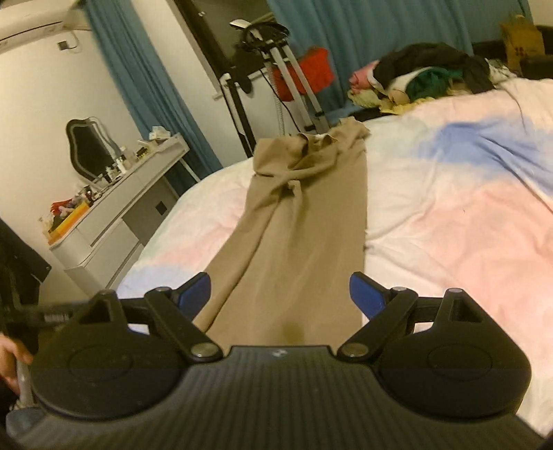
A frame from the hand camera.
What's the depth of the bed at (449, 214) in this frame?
26.9 cm
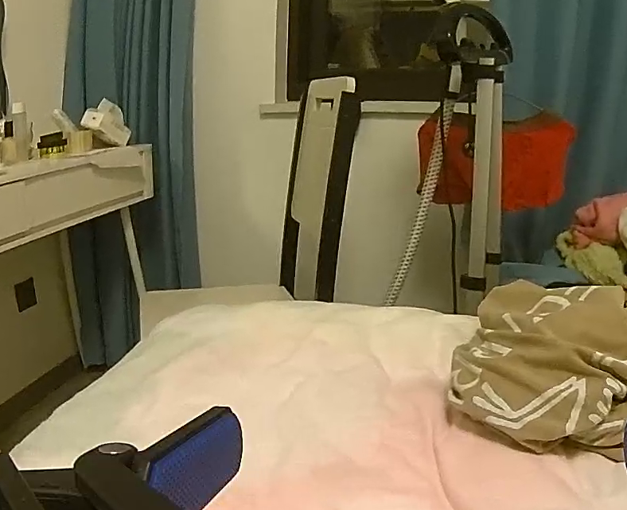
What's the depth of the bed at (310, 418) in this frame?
48.9 cm
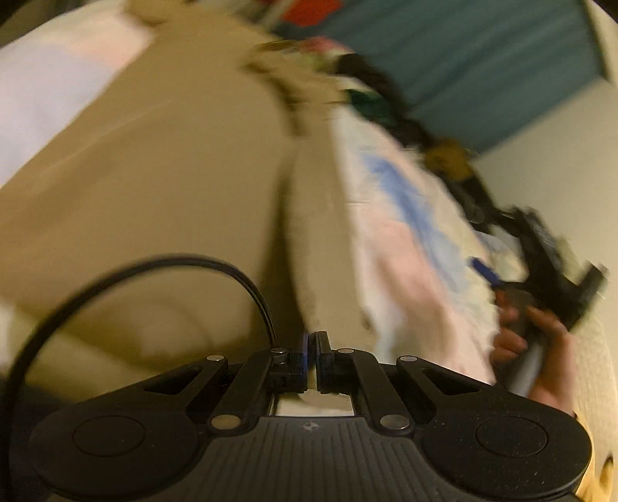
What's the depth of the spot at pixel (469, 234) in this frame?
94.6 cm
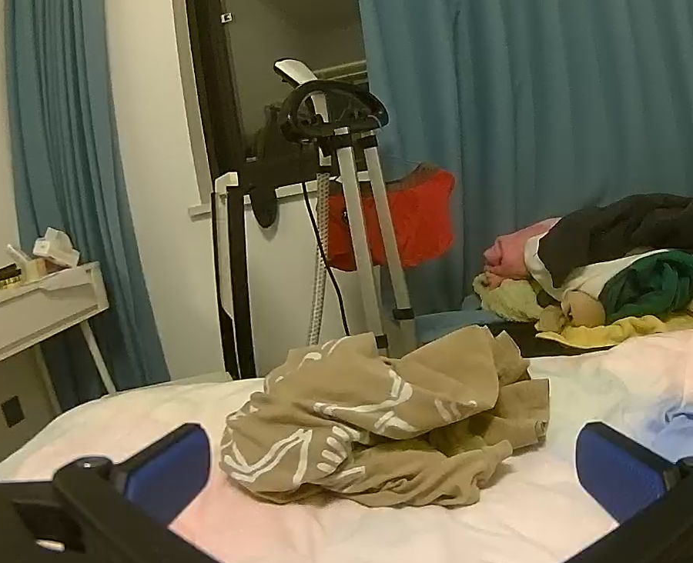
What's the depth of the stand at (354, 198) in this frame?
109.9 cm
